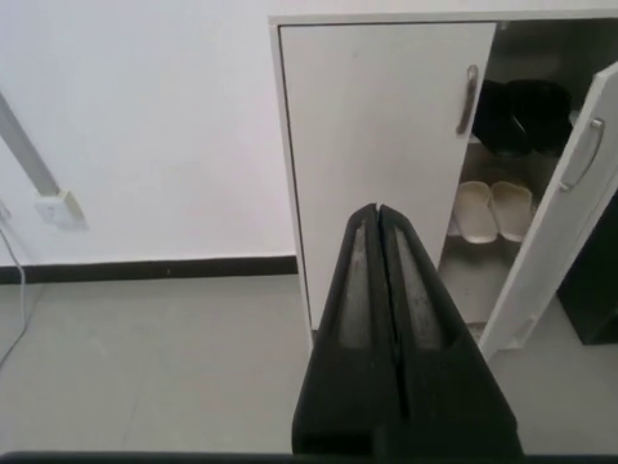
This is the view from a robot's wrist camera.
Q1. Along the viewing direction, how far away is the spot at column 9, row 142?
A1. The spot at column 9, row 142 sits about 0.993 meters away.

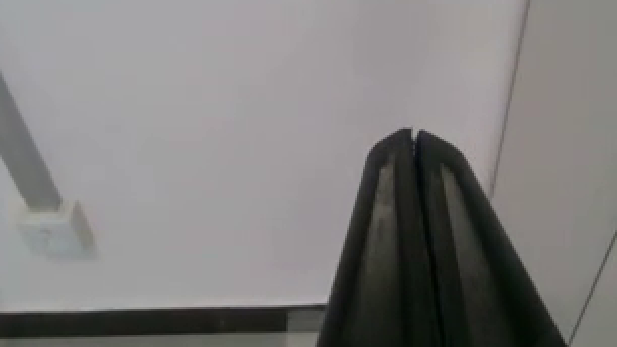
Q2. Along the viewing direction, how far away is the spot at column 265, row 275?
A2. The spot at column 265, row 275 sits about 1.071 meters away.

